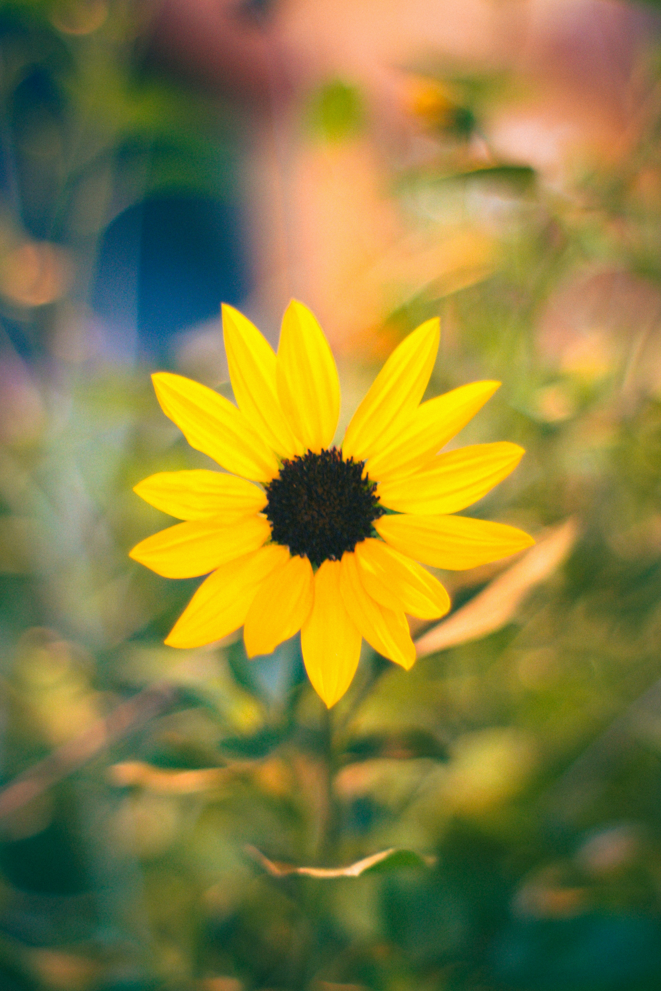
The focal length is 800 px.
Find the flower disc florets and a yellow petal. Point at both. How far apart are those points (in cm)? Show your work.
Flower disc florets: pixel (321, 505), depth ≈ 14.5 cm
Yellow petal: pixel (451, 540), depth ≈ 13.6 cm
Difference in the image plane ≈ 2.3 cm
Depth difference = 14.5 - 13.6 = 0.9 cm
Total distance = sqrt(difference in the image plane^2 + depth difference^2) = sqrt(2.3^2 + 0.9^2) = 2.5 cm
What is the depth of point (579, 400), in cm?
20.5
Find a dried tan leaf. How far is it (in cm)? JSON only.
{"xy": [351, 870], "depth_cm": 12.3}
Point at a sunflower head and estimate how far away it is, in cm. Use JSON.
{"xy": [321, 499], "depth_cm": 14.6}
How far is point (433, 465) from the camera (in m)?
0.140
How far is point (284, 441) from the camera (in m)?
0.147
